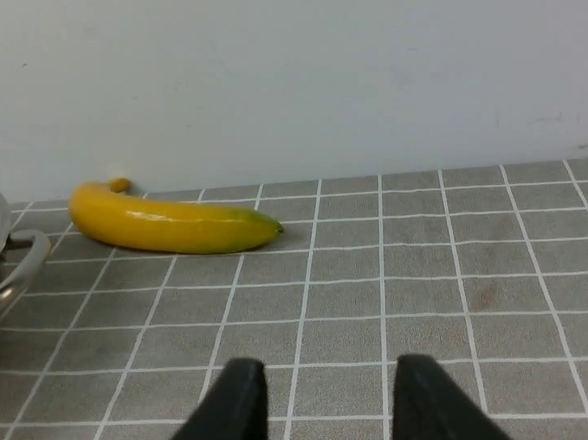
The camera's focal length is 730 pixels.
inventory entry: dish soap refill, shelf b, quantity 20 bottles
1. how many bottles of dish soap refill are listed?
20 bottles
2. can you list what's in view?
there's a long yellow fruit or vegetable, part of a metallic object with a curved handle, a grey surface with a pale grid, a plain wall and two dark gripper fingers.
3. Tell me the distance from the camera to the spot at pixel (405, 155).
0.539 m.
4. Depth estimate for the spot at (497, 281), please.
It's about 0.409 m away.
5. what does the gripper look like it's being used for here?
probably handling items on a surface
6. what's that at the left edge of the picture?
part of a metallic thing with a curved handle
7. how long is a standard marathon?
about 42.2 km
